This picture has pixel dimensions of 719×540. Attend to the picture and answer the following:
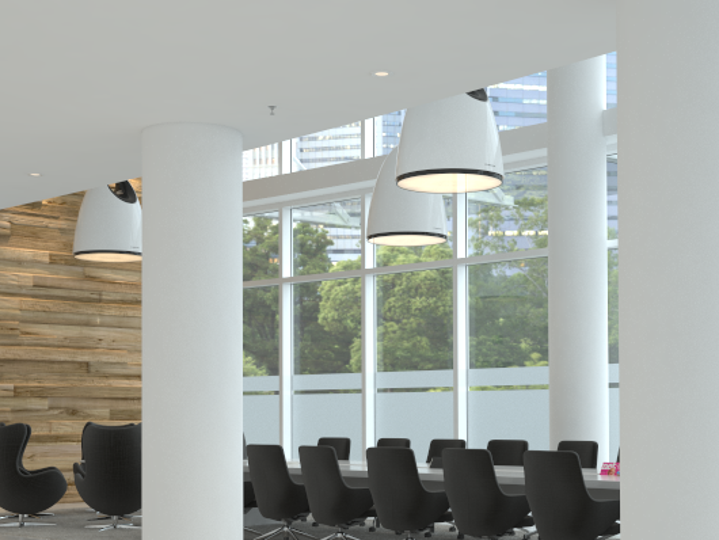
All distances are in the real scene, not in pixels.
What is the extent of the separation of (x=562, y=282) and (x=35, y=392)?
301 inches

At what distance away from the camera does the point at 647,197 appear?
16.3 feet

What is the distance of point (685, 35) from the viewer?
16.2 feet

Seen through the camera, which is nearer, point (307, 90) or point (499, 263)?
point (307, 90)

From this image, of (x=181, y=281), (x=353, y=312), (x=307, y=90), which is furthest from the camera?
(x=353, y=312)

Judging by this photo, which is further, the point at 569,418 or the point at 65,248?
the point at 65,248

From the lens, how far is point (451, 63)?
257 inches

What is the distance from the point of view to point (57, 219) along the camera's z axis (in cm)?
1714

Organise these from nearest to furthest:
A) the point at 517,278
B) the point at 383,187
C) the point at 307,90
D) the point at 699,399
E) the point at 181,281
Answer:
the point at 699,399 → the point at 307,90 → the point at 181,281 → the point at 383,187 → the point at 517,278

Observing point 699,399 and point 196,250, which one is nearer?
point 699,399

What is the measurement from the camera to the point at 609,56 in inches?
557

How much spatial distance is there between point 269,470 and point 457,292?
5.42m

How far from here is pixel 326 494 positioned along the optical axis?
988cm

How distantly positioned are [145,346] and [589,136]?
7034 millimetres

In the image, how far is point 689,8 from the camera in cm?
496

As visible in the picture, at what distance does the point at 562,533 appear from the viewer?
8256 millimetres

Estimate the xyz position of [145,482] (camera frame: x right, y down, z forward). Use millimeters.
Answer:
(-1381, 1371, 7716)

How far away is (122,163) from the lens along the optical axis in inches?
358

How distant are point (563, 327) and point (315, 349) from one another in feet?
16.1

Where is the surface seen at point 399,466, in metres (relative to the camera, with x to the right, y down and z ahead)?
(0.31, 1.53, 9.28)

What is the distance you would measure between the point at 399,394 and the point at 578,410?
3529 mm

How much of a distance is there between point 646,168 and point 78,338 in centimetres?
1330

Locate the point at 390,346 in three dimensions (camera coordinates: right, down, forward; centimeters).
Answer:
(41, 103, 1616)
